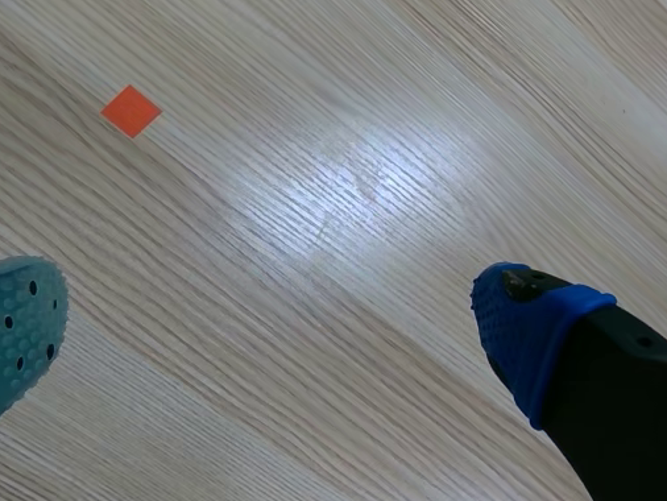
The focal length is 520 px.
1. whats closer to the camera the surface at (274, 276) or the surface at (593, 50)
The surface at (274, 276)
2. depth of the surface at (216, 87)
Report lengths in centimetres.
26.1 cm
3. How far from the camera would you say the surface at (439, 483) is, in centimetres?
26.8 cm
4. i need the depth for the surface at (562, 58)
Report lengths in centimetres.
35.5 cm
